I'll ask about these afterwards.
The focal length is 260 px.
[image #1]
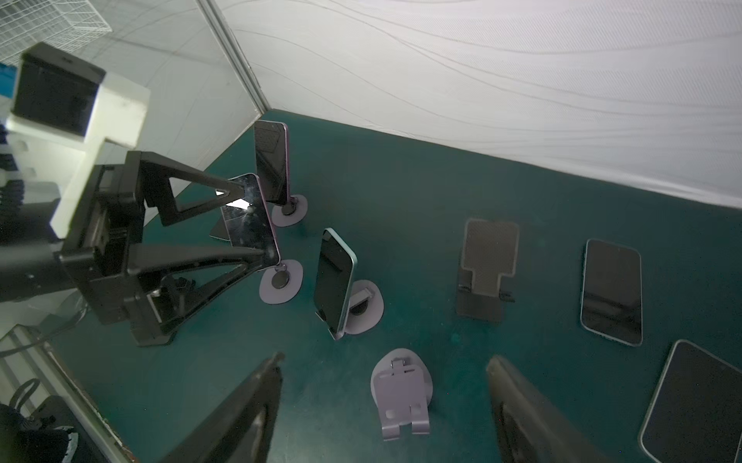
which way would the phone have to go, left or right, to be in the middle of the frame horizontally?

left

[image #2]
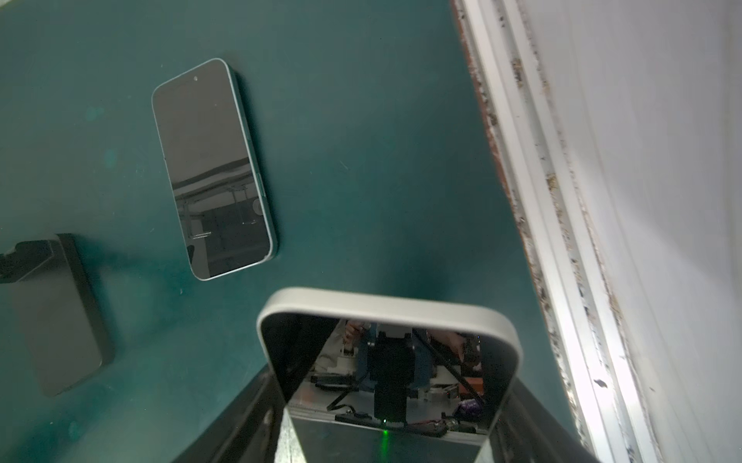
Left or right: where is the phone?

left

